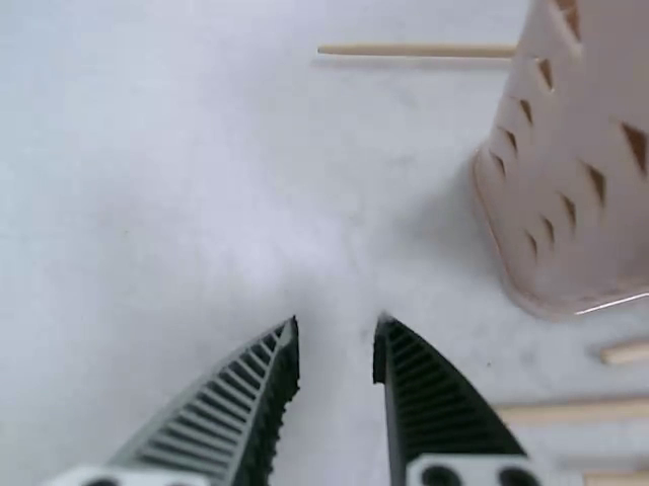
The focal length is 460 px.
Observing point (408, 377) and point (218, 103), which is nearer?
point (408, 377)

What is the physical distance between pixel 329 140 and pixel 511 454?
0.142 metres

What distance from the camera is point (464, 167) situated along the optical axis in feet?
0.602

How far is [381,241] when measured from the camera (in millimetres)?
182

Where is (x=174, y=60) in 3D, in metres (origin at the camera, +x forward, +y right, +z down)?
(0.212, -0.064, -0.081)

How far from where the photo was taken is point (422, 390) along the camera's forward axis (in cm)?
9.5

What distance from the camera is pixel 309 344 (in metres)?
0.174

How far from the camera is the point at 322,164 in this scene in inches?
7.54

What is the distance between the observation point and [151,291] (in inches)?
7.37

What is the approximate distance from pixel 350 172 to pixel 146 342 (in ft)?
0.349

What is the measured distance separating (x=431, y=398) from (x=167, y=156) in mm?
155

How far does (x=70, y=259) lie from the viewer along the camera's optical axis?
19.4cm

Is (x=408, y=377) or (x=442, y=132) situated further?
(x=442, y=132)

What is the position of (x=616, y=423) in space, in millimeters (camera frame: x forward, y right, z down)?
(153, 101, 62)

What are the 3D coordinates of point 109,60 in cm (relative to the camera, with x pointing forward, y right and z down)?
(21.7, -9.6, -8.3)

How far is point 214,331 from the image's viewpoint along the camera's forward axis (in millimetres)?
180

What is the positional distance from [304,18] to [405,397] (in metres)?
0.175

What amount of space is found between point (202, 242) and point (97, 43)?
0.377 feet

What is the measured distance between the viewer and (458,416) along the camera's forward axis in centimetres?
8.5

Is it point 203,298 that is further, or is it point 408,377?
point 203,298

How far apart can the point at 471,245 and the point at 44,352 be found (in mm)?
174
